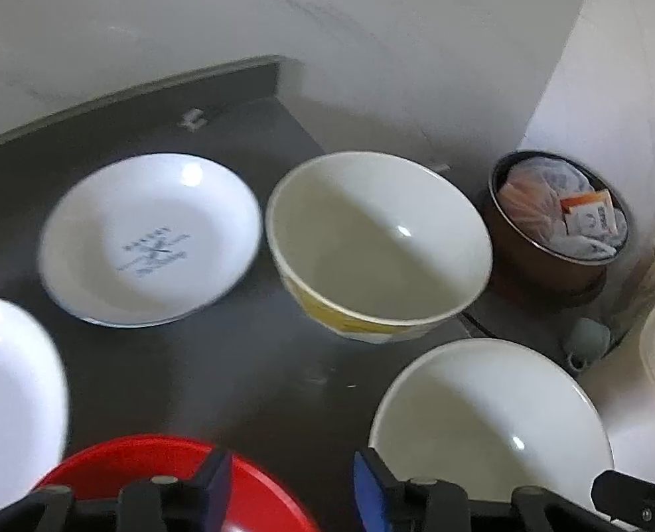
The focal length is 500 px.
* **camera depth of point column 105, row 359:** 32.4 centimeters
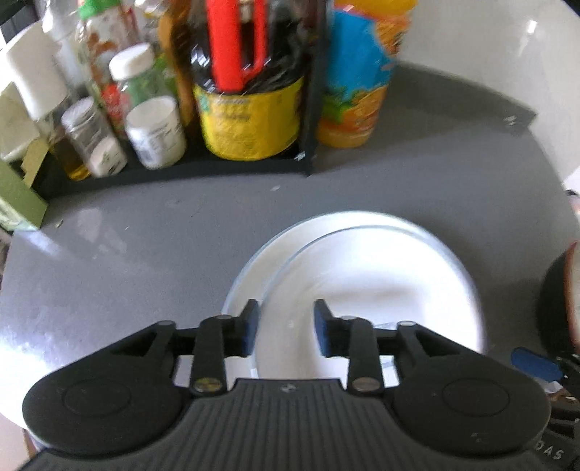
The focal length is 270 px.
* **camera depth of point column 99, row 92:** 19.7 centimeters
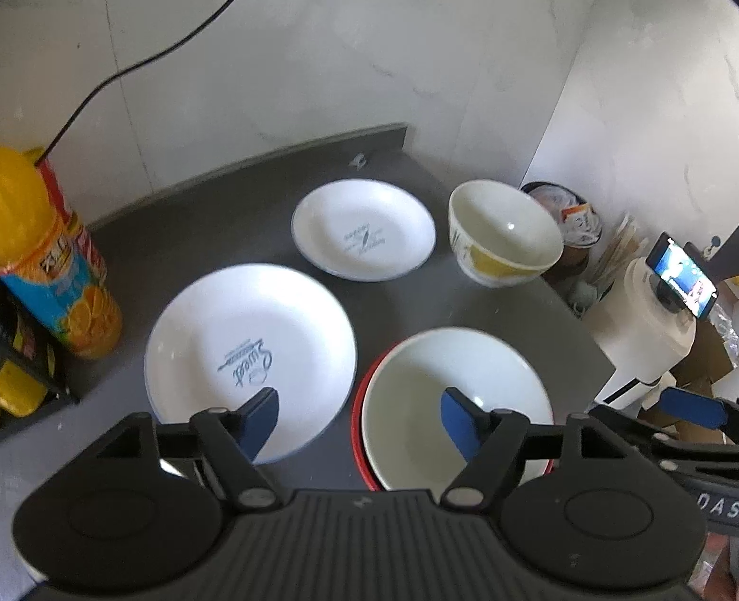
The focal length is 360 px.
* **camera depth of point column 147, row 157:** 35.6 centimeters
